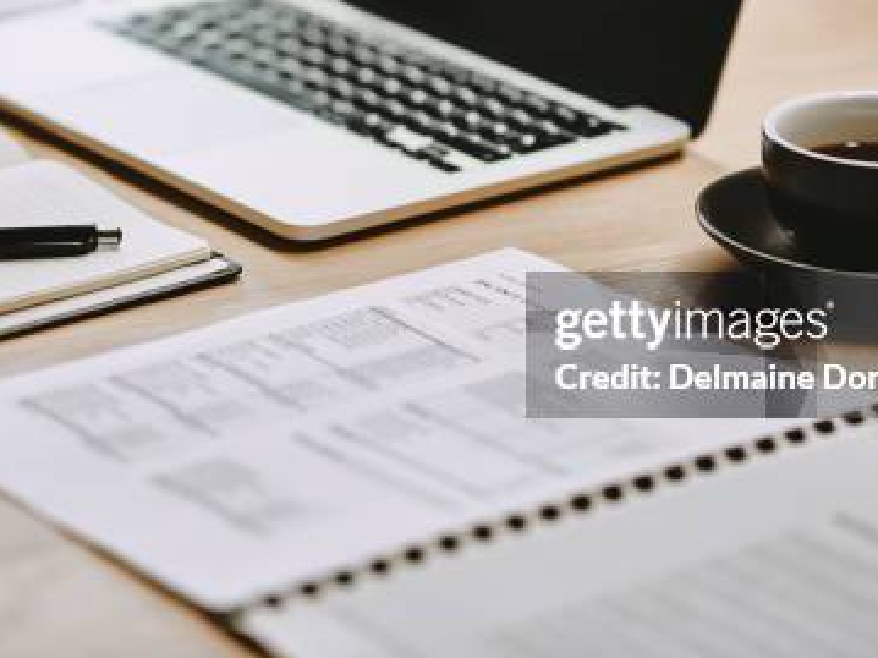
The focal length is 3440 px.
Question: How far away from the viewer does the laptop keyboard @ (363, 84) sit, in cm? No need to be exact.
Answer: 146 centimeters

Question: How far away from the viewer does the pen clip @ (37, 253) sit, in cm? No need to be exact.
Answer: 129 centimeters

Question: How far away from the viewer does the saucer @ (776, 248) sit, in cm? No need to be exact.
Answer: 130 centimeters

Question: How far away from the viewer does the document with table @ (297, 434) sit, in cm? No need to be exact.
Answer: 116 centimeters

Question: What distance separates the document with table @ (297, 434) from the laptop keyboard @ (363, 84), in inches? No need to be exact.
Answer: 13 inches

